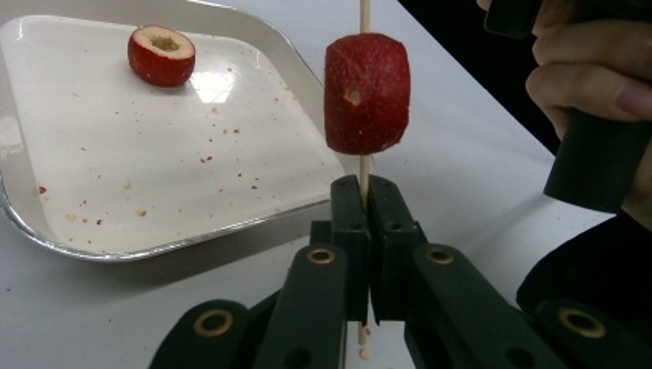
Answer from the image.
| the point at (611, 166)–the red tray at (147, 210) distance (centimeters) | No red tray in view. |
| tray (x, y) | (153, 249) |
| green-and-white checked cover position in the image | Can't see any green-and-white checked cover. |
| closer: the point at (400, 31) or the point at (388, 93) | point at (388, 93) |
